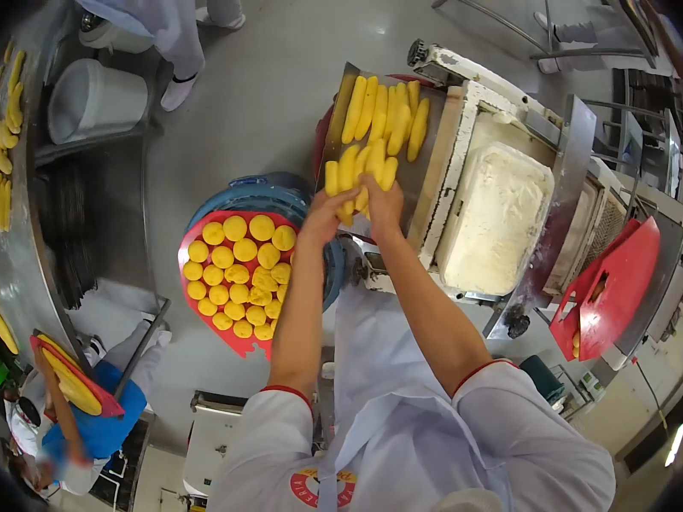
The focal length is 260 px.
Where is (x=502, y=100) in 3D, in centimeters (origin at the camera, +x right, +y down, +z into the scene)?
(28.6, -27.3, 33.7)

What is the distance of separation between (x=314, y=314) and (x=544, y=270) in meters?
0.495

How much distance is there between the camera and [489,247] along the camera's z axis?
0.465 m

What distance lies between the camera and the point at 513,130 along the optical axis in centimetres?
39.3

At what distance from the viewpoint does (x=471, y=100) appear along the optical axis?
1.111 ft

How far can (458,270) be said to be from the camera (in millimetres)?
472

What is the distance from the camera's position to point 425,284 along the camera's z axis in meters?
0.351

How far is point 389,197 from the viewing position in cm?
44.8

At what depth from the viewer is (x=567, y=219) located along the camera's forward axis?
15.28 inches

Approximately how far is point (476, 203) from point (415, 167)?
238 millimetres

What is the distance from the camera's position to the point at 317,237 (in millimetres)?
462

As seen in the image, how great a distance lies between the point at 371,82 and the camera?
1.547ft

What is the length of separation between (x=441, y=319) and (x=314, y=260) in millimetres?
238

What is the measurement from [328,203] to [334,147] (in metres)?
0.163

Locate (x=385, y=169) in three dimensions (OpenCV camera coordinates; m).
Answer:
(0.081, -0.161, 0.463)

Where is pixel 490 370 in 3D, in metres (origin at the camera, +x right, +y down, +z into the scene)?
(0.169, 0.131, 0.243)
